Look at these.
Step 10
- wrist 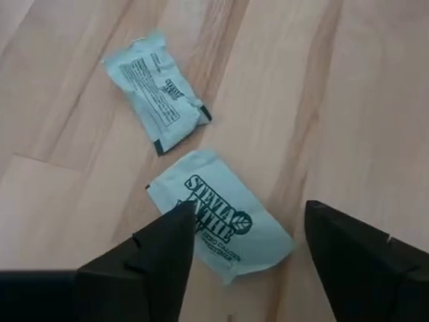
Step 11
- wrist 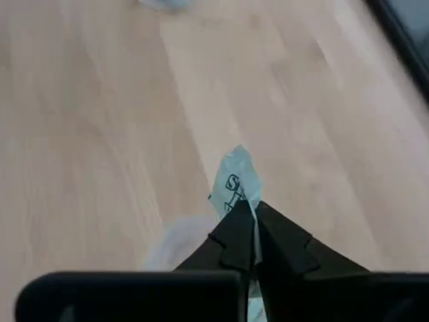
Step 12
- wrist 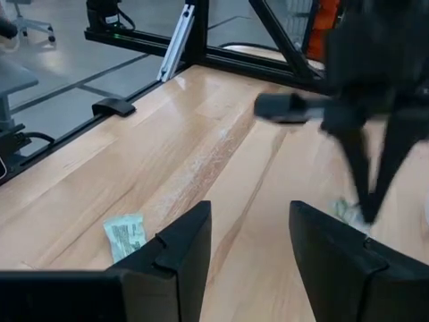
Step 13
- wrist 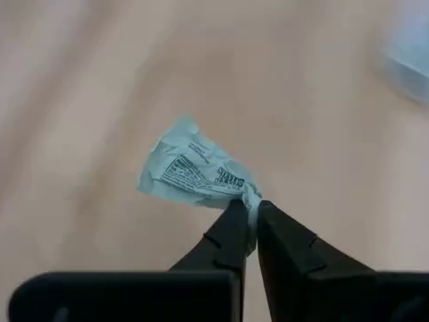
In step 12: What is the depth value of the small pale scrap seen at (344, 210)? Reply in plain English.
Estimated at 288 mm.
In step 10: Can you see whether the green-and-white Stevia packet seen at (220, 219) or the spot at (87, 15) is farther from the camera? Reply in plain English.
Probably the spot at (87, 15).
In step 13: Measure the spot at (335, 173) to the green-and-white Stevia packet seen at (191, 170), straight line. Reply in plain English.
Approximately 135 mm.
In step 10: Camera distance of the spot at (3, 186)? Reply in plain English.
Estimated at 144 mm.
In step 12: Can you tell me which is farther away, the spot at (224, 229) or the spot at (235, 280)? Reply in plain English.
The spot at (224, 229), it's more distant.
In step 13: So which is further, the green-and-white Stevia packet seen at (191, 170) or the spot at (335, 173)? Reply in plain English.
It would be the spot at (335, 173).
